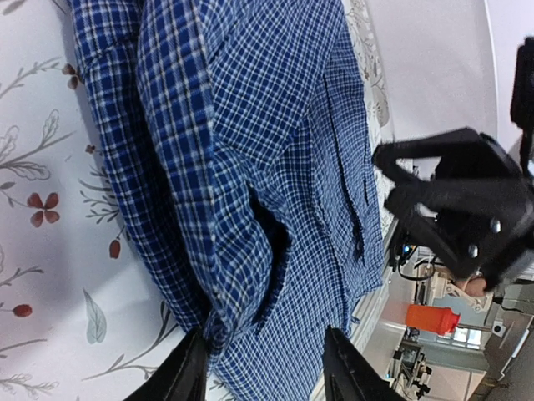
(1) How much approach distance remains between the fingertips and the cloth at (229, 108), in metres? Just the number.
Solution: 0.078
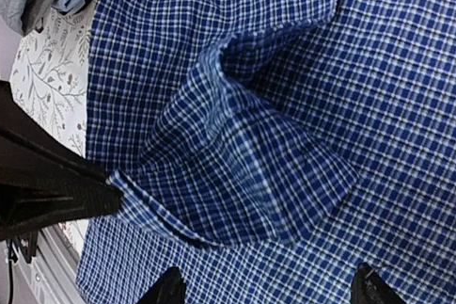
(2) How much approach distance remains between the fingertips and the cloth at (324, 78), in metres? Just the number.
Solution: 0.085
